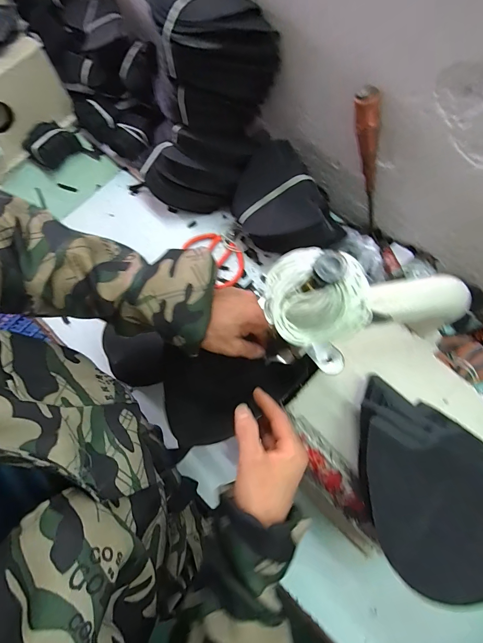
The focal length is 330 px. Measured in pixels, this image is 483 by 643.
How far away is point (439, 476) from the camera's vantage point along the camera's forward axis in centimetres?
33.2

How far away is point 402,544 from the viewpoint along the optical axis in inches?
12.49

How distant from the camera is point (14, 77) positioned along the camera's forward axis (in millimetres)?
584

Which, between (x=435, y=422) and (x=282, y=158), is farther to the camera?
(x=282, y=158)

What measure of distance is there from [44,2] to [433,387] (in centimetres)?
96.0

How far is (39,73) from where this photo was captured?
0.599 m

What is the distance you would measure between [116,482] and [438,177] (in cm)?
53.6

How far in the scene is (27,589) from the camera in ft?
0.554

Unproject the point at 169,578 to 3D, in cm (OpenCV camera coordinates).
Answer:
(-8.5, 30.5, 38.6)

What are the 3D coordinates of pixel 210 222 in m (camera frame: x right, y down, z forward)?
(-0.060, -0.194, 0.638)

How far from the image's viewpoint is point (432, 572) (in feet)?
1.016

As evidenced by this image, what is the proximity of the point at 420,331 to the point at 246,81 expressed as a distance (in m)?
0.434

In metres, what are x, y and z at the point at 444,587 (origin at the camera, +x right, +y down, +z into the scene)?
(0.190, 0.250, 0.306)

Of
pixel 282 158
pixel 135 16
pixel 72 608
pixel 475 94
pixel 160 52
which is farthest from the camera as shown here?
pixel 135 16

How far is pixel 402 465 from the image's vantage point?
335 mm

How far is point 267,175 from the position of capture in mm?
544

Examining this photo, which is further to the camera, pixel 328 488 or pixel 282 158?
pixel 282 158

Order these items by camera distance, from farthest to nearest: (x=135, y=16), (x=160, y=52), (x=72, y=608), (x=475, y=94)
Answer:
(x=135, y=16), (x=160, y=52), (x=475, y=94), (x=72, y=608)

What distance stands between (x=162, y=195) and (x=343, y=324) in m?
0.490

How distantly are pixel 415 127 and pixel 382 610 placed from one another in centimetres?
65.6

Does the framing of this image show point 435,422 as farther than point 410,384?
No

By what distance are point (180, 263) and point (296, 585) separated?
1.577ft

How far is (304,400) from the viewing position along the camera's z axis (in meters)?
0.399
